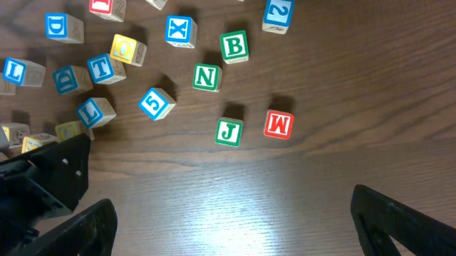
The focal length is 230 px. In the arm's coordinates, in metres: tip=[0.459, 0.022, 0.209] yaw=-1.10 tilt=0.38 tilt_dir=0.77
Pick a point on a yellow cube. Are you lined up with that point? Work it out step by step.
Yellow cube: at (35, 141)
Going straight down, the gripper lands at: (245, 142)
Gap right in the image ≈ -0.284 m
Gap up in the image ≈ -0.002 m
Image right, in the arm's axes = (cos(yaw), sin(yaw)) = (cos(-1.10), sin(-1.10)) = (0.454, -0.891)
Image up, in the arm's axes = (-sin(yaw), cos(yaw)) = (0.891, 0.454)
Move = gap right × image right + gap up × image up = -0.284 × (0.454, -0.891) + (-0.002) × (0.891, 0.454) = (-0.131, 0.252) m
Goal = tip + move = (0.459, 0.022) + (-0.131, 0.252) = (0.328, 0.274) m
Distance to move = √((-0.131)² + 0.252²) = 0.284 m
Lined up (within 0.02 m)? 0.284 ≥ 0.02, so no
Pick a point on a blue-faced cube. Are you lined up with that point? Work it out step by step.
Blue-faced cube: at (181, 32)
Going straight down, the gripper lands at: (245, 142)
Gap right in the image ≈ -0.076 m
Gap up in the image ≈ 0.134 m
Image right, in the arm's axes = (cos(yaw), sin(yaw)) = (cos(-1.10), sin(-1.10)) = (0.454, -0.891)
Image up, in the arm's axes = (-sin(yaw), cos(yaw)) = (0.891, 0.454)
Move = gap right × image right + gap up × image up = -0.076 × (0.454, -0.891) + 0.134 × (0.891, 0.454) = (0.085, 0.129) m
Goal = tip + move = (0.459, 0.022) + (0.085, 0.129) = (0.544, 0.151) m
Distance to move = √(0.085² + 0.129²) = 0.154 m
Lined up (within 0.02 m)? 0.154 ≥ 0.02, so no
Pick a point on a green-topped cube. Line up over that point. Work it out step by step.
Green-topped cube: at (208, 72)
Going straight down, the gripper lands at: (245, 142)
Gap right in the image ≈ -0.043 m
Gap up in the image ≈ 0.087 m
Image right, in the arm's axes = (cos(yaw), sin(yaw)) = (cos(-1.10), sin(-1.10)) = (0.454, -0.891)
Image up, in the arm's axes = (-sin(yaw), cos(yaw)) = (0.891, 0.454)
Move = gap right × image right + gap up × image up = -0.043 × (0.454, -0.891) + 0.087 × (0.891, 0.454) = (0.058, 0.078) m
Goal = tip + move = (0.459, 0.022) + (0.058, 0.078) = (0.517, 0.100) m
Distance to move = √(0.058² + 0.078²) = 0.097 m
Lined up to begin with (within 0.02 m)? 0.097 ≥ 0.02, so no
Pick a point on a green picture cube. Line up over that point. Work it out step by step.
Green picture cube: at (233, 40)
Going straight down, the gripper lands at: (245, 142)
Gap right in the image ≈ -0.015 m
Gap up in the image ≈ 0.123 m
Image right, in the arm's axes = (cos(yaw), sin(yaw)) = (cos(-1.10), sin(-1.10)) = (0.454, -0.891)
Image up, in the arm's axes = (-sin(yaw), cos(yaw)) = (0.891, 0.454)
Move = gap right × image right + gap up × image up = -0.015 × (0.454, -0.891) + 0.123 × (0.891, 0.454) = (0.103, 0.069) m
Goal = tip + move = (0.459, 0.022) + (0.103, 0.069) = (0.562, 0.091) m
Distance to move = √(0.103² + 0.069²) = 0.124 m
Lined up to begin with (within 0.02 m)? 0.124 ≥ 0.02, so no
